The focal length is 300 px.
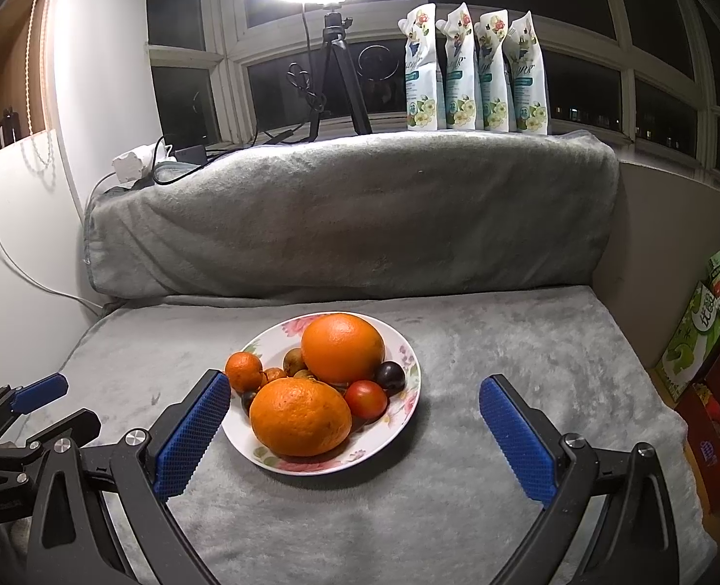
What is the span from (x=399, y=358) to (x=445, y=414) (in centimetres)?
6.6

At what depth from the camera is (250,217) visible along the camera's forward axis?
325 mm

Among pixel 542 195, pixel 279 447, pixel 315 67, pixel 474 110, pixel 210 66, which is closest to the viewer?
pixel 279 447

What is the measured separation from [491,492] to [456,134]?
0.336 meters

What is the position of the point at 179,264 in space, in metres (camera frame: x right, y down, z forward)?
(-0.263, -0.040, 0.380)

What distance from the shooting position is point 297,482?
7.65 inches

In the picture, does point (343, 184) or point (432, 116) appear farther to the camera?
point (432, 116)

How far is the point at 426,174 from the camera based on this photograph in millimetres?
295

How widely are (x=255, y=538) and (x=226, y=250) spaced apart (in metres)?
0.324

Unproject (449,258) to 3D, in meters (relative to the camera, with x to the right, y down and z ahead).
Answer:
(0.107, -0.040, 0.346)

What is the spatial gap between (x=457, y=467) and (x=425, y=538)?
6.1cm

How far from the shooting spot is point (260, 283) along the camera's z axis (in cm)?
39.4

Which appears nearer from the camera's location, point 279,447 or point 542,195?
point 279,447

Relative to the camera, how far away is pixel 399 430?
0.646 ft

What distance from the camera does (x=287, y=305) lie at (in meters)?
0.394

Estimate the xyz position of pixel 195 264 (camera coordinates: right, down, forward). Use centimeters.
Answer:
(-23.2, -3.9, 37.7)

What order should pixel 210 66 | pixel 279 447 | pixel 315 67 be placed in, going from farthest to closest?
pixel 210 66 → pixel 315 67 → pixel 279 447

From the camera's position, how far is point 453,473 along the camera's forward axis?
0.609ft

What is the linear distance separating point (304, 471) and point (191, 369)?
211 millimetres

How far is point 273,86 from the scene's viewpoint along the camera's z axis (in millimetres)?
904

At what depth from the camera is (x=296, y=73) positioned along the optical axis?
310mm

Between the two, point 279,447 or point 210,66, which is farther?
point 210,66

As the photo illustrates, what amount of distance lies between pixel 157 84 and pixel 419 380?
100.3 centimetres
